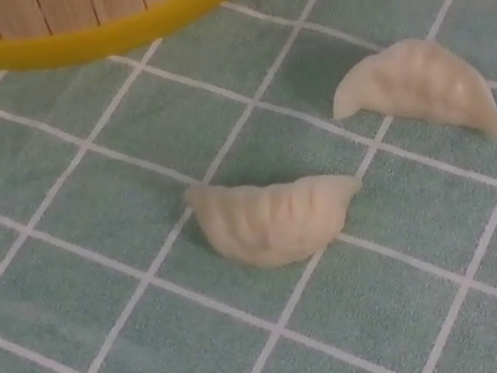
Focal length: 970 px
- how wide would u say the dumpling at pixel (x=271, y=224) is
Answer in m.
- Looks like 0.027 metres.
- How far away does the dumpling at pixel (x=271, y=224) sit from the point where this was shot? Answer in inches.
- The dumpling at pixel (x=271, y=224) sits about 12.1 inches away.
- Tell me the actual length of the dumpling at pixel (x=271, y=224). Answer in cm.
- I'd say 4.7 centimetres.
